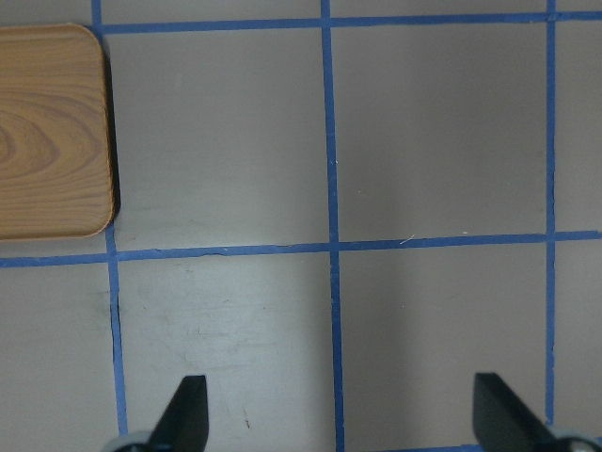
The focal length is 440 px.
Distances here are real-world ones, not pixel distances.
1. Q: distance between the spot at [433, 350] and the spot at [10, 415]?
~47.6 cm
2. Which of these two is further from the camera: the spot at [530, 152], the spot at [198, 412]?
the spot at [530, 152]
3. Could you work out the distance between the spot at [4, 214] and the spot at [198, 412]?
~44.5 cm
4. Judging from the image, how far is the spot at [540, 174] from the spot at [185, 354]?
~43.9 cm
5. From this vantage point, how far off is the spot at [433, 350]?
~48.8 cm
6. The spot at [4, 214] is how far from the camera?
~46.5 cm
7. How far away from the viewer does the spot at [185, 354] sit?
~48.1 cm
